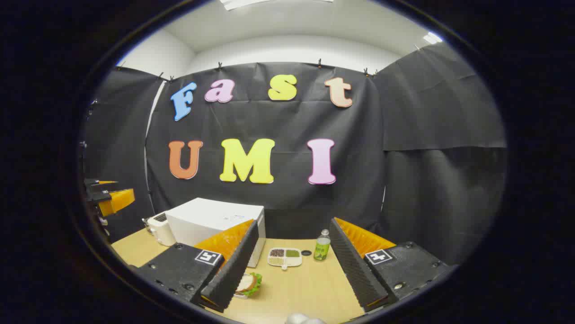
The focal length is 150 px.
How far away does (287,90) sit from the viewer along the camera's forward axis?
2.859 ft

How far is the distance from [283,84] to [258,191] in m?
0.845

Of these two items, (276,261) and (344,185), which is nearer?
(276,261)

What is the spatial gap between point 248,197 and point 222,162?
31.1 centimetres

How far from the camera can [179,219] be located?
0.429 m

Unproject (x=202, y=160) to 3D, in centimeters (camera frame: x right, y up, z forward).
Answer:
(-56.5, 3.9, 81.6)

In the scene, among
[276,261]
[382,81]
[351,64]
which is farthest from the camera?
[351,64]

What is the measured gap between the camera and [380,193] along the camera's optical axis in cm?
81.1

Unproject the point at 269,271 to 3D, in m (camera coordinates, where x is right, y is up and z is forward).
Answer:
(-0.082, -0.503, 0.441)

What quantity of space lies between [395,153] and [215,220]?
103.1 centimetres

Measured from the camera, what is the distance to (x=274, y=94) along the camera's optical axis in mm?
872

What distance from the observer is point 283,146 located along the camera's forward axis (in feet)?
2.883

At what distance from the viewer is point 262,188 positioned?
87.1 centimetres

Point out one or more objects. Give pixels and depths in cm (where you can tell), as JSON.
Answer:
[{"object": "bottle", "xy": [321, 246], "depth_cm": 49.2}, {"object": "bench", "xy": [305, 288]}, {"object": "sandwich", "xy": [249, 284]}, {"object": "small white appliance", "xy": [158, 228]}, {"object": "microwave", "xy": [215, 220], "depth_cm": 47.5}]

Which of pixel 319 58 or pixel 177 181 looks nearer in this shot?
pixel 177 181

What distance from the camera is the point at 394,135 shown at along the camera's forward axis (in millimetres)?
699

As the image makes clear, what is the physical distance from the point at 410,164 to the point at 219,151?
1.157 m

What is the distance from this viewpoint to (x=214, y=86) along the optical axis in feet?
2.642
